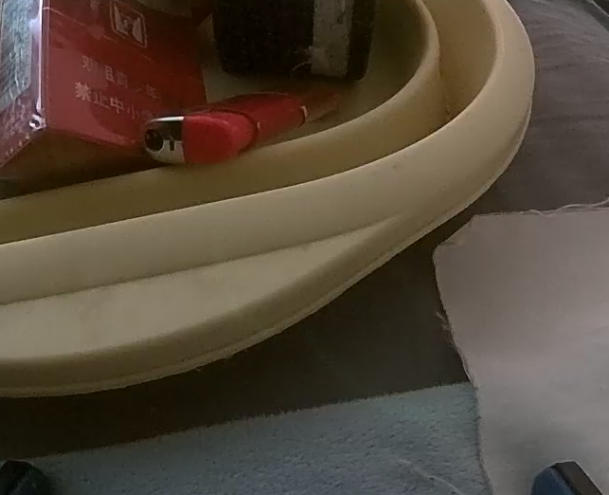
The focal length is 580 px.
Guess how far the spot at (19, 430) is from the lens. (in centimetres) 10.8
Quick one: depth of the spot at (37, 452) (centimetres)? 10.5
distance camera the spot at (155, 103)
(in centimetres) 13.3
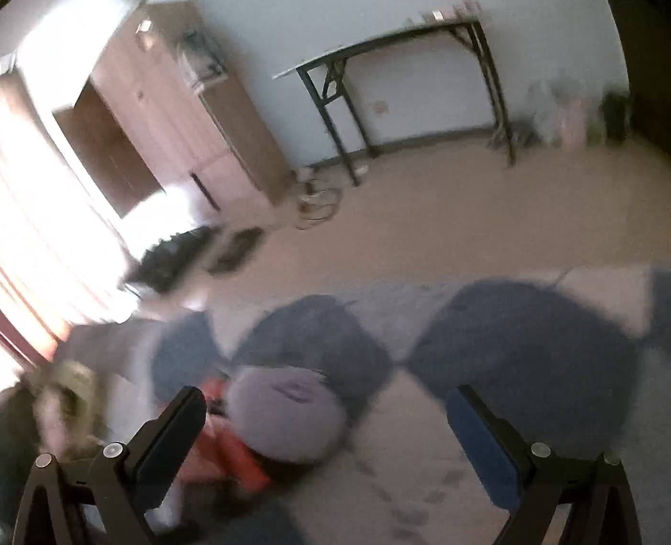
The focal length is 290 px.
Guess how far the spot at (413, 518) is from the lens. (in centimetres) 9.9
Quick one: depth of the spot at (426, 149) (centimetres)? 152.8
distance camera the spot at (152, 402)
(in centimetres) 24.5
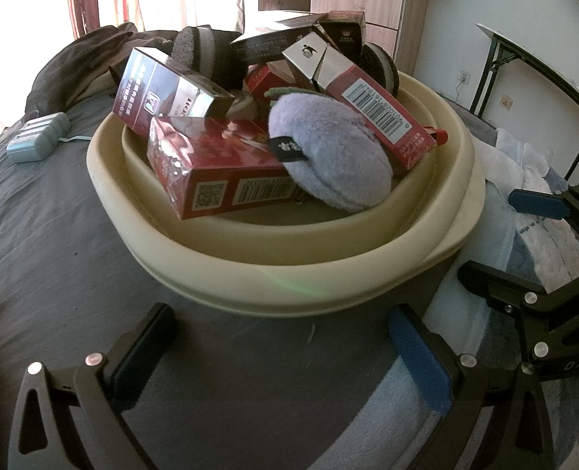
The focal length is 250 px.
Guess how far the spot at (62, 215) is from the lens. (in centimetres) 13.3
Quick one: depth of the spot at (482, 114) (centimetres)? 122.9
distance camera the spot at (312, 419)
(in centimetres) 7.7
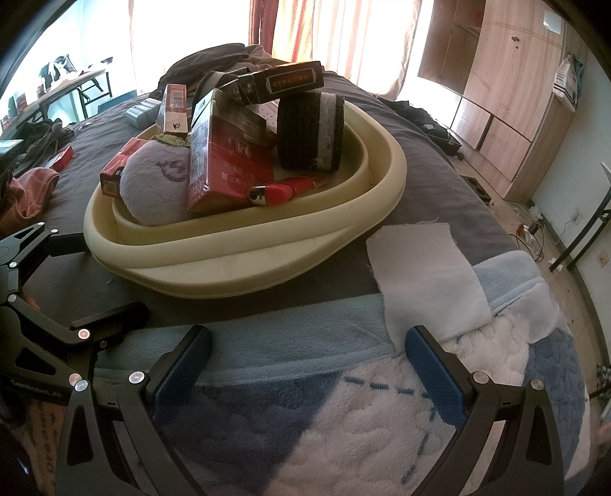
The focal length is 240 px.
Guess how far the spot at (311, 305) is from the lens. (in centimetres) 11.5
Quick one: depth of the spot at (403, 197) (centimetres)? 16.9
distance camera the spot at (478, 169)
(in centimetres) 124.5
